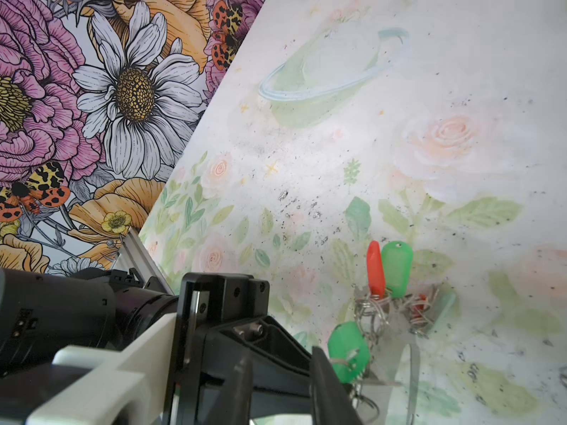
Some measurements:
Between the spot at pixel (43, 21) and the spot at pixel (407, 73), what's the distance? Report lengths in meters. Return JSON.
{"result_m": 0.610}

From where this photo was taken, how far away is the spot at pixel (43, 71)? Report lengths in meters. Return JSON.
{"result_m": 0.446}

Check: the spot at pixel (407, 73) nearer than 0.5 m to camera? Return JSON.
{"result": true}

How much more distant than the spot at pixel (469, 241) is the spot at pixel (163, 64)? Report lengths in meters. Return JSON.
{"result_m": 0.345}

